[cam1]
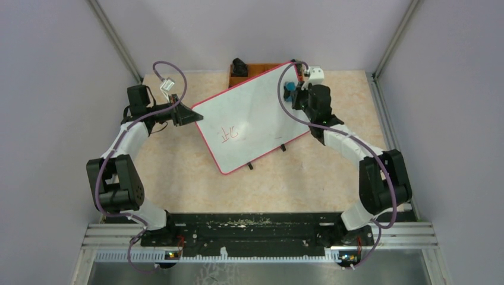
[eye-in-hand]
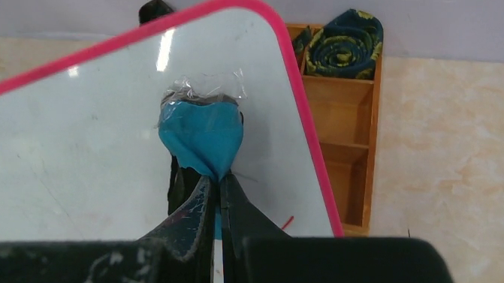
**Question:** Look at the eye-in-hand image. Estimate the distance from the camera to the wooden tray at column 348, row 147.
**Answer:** 338 millimetres.

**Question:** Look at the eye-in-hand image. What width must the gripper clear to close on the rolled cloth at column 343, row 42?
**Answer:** 84 millimetres.

